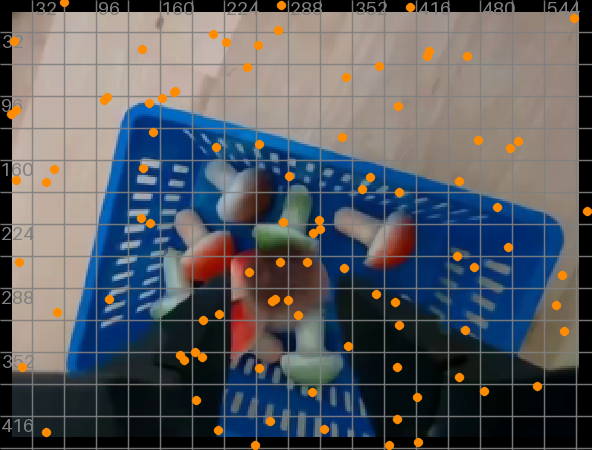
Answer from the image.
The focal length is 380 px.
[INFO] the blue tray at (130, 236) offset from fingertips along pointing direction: 4.9 centimetres
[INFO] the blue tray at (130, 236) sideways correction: left by 5.7 centimetres
